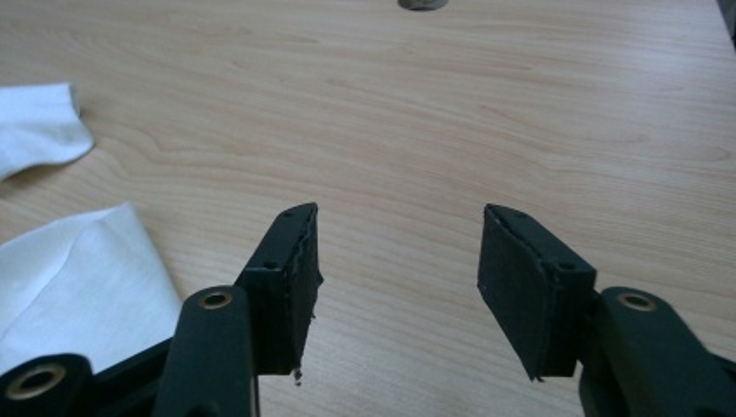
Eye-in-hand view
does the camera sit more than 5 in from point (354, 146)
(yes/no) yes
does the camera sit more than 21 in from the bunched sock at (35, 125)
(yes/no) no
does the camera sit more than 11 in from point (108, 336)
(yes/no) no
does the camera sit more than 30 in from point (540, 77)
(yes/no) no
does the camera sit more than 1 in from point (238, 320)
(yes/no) yes
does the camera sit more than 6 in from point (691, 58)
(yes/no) yes
